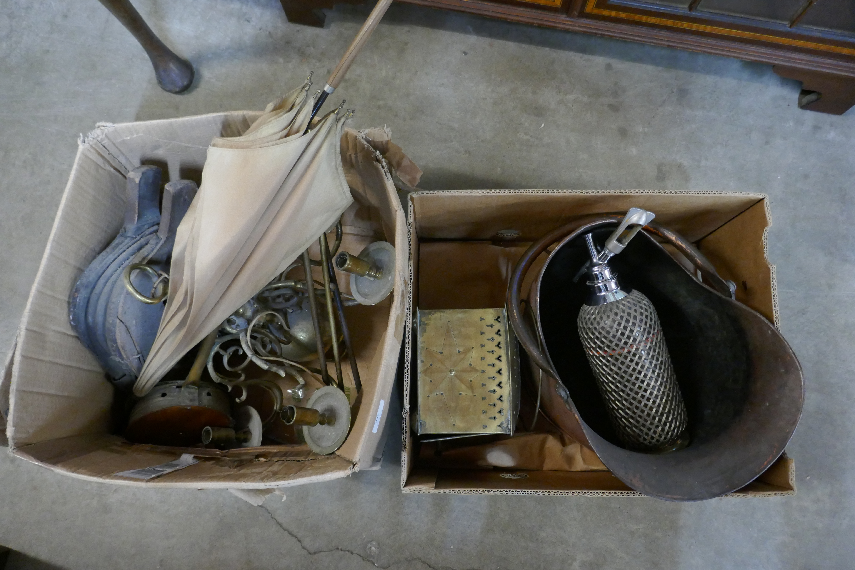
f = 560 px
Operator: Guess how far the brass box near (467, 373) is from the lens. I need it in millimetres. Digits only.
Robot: 719
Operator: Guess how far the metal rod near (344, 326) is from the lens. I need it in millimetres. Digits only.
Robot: 758
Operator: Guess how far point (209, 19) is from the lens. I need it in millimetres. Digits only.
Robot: 1083
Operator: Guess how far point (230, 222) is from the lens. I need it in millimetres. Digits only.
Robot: 631
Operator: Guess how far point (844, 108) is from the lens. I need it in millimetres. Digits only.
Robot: 1016
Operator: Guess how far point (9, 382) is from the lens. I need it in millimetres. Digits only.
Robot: 634
